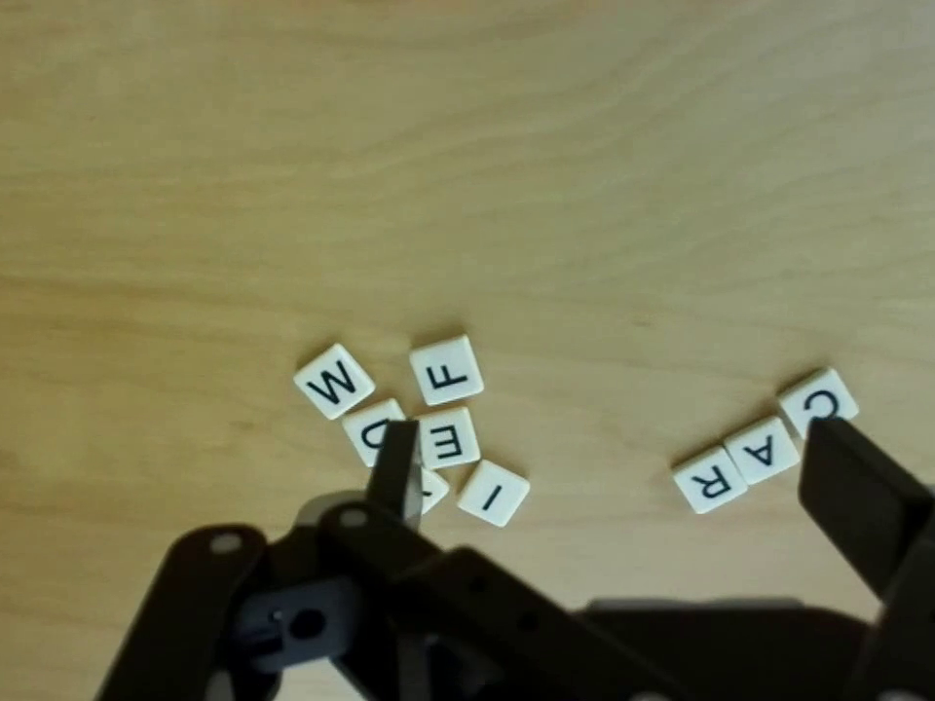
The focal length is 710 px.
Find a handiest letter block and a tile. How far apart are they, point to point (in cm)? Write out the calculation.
Handiest letter block: pixel (332, 381), depth ≈ 22.0 cm
Tile: pixel (708, 480), depth ≈ 23.3 cm
Difference across the image ≈ 12.4 cm
Depth difference = 23.3 - 22.0 = 1.3 cm
Straight-line distance = √(difference across the image² + depth difference²) = √(12.4² + 1.3²) = 12.5 cm
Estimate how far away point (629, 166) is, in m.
0.200
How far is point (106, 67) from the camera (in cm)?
19.2
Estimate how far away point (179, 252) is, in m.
0.210
